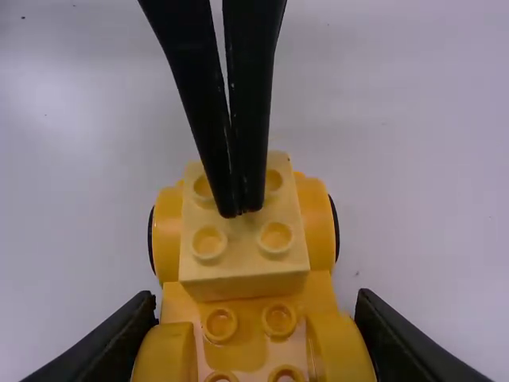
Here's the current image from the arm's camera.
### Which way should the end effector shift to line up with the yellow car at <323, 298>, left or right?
Right

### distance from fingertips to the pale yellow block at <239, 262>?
2.8 cm

